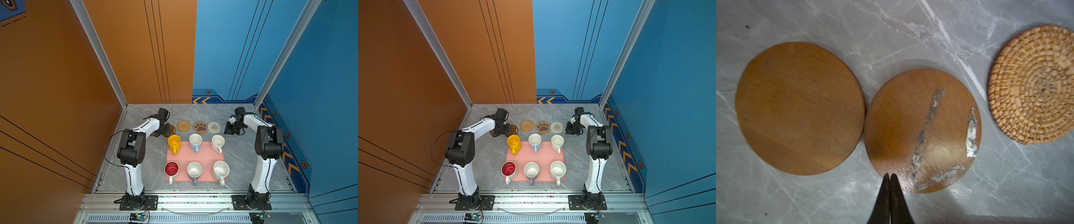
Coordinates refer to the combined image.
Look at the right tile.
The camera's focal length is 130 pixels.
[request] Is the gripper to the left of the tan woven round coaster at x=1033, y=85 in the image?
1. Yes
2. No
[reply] 1
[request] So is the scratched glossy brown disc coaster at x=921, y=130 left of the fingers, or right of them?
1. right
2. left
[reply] 1
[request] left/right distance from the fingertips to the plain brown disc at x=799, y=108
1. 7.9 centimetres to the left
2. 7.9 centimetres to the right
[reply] 1
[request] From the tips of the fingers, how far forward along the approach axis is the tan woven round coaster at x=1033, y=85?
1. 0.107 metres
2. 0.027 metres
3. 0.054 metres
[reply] 3
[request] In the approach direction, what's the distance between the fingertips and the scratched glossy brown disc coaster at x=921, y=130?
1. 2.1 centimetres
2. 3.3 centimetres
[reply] 2
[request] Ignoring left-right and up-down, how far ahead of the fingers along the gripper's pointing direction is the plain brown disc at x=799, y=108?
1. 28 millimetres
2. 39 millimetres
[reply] 2
